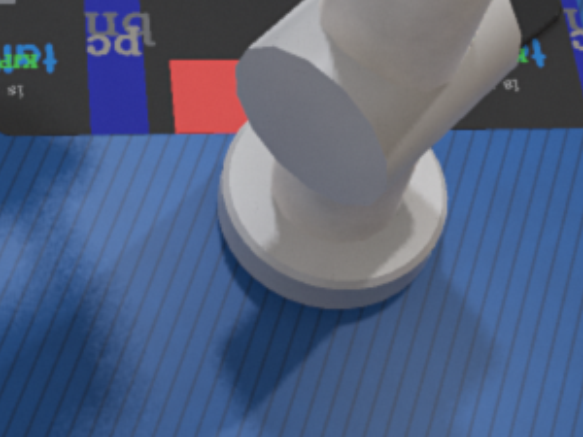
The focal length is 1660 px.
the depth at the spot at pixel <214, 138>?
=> approximately 42.9 inches
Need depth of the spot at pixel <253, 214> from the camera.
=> approximately 40.4 inches
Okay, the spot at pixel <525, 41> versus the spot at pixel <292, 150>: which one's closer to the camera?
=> the spot at pixel <292, 150>
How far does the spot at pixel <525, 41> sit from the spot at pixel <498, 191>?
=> approximately 4.6 inches
